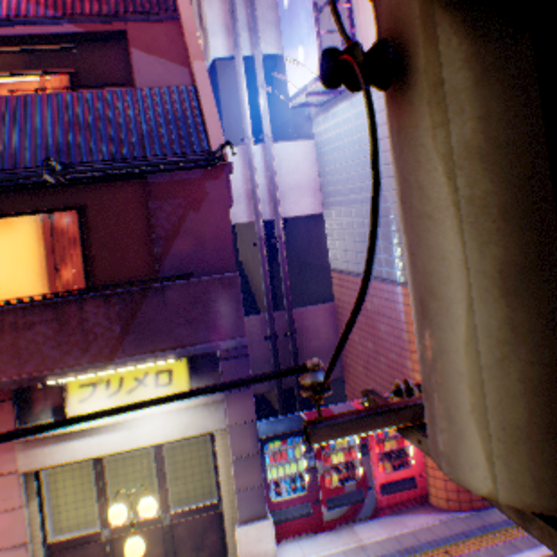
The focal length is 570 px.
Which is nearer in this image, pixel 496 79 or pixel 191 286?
pixel 496 79

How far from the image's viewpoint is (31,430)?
2.46 meters

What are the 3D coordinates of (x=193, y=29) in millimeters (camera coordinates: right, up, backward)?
(-1706, 4989, -10829)

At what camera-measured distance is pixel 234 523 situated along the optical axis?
1120 centimetres

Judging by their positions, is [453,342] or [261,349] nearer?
[453,342]

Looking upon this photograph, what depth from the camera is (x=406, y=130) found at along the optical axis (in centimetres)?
160

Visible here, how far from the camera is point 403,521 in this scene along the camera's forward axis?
1218 cm

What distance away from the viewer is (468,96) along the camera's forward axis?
4.62 feet

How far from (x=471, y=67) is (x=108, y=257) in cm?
974

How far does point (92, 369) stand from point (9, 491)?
2642 millimetres

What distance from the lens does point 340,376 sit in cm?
1669

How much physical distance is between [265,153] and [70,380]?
8128mm

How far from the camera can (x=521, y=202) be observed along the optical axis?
139 cm

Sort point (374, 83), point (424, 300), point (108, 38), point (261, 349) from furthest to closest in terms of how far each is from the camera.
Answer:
point (261, 349), point (108, 38), point (424, 300), point (374, 83)

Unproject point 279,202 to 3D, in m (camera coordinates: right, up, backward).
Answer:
(0.02, 2.14, -15.38)

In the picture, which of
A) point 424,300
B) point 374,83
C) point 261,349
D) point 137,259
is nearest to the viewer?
point 374,83

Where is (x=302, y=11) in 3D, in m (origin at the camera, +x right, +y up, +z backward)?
(0.56, 6.16, -12.43)

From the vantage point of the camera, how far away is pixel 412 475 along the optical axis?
41.4 feet

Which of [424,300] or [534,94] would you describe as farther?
[424,300]

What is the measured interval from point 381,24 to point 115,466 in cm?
1341

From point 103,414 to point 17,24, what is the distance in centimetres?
1048

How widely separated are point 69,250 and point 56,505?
6050 millimetres

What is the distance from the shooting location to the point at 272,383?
53.2ft
